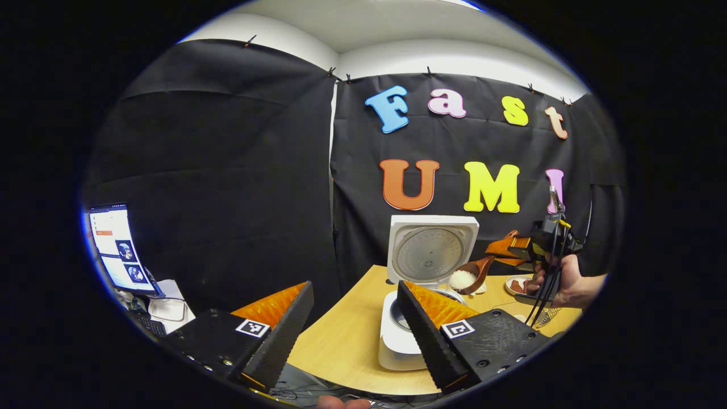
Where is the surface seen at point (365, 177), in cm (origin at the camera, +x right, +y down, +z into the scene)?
(2.0, -17.7, 98.1)

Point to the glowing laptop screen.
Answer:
[117, 246]

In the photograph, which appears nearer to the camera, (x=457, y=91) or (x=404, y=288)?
(x=404, y=288)

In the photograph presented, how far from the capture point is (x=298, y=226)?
0.86m

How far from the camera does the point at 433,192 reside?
879 millimetres

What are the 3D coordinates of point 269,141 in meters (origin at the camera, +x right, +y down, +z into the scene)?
(-0.405, -0.320, 0.675)

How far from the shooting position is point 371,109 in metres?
0.94

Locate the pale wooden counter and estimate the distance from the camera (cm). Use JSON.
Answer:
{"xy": [347, 341], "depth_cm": 35.9}

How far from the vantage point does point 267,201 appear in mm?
713

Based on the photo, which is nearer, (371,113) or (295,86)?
(295,86)

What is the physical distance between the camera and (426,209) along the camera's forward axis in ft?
2.93

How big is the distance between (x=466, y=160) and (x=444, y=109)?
1.146ft

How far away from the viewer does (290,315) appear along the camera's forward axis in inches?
3.40

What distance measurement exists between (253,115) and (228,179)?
323 millimetres

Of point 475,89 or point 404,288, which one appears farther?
point 475,89

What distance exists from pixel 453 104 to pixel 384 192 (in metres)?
0.71

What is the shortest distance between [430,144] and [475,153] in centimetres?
25.4

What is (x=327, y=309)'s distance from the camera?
40.51 inches

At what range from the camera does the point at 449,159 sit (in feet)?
2.74
